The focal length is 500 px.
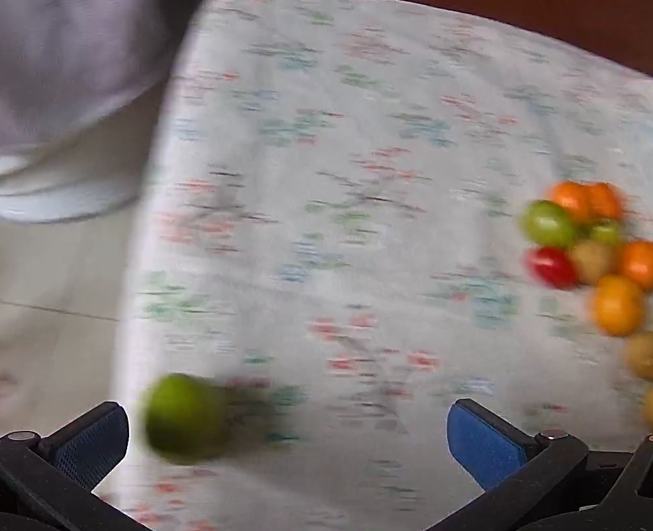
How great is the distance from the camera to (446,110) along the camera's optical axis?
1.091ft

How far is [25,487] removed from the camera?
0.067 meters

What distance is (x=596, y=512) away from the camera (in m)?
0.063

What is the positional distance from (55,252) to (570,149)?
58.6cm

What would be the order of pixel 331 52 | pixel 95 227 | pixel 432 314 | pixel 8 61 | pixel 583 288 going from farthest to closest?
pixel 95 227
pixel 8 61
pixel 331 52
pixel 583 288
pixel 432 314

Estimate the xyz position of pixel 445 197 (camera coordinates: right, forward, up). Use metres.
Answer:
(0.069, 0.279, 0.040)

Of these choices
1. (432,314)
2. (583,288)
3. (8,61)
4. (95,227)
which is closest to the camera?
(432,314)

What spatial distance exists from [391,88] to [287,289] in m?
0.190

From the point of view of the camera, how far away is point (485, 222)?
274 mm

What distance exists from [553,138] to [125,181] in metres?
0.512

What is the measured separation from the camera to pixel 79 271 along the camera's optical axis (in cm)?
56.0

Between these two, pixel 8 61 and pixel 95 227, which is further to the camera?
pixel 95 227

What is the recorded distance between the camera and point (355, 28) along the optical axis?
376 mm

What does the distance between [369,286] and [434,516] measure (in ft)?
0.352

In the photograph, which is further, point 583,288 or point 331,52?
point 331,52

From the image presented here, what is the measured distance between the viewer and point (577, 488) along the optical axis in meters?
0.082

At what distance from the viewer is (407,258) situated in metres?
0.246

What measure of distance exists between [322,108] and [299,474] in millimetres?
221

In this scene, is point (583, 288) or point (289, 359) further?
point (583, 288)

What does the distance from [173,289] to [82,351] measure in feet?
1.223

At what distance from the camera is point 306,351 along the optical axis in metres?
0.204

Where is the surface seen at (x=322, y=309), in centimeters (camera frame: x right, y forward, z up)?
(-0.2, 21.8, -2.0)

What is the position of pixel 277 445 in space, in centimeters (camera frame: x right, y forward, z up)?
(-1.8, 17.7, -6.8)
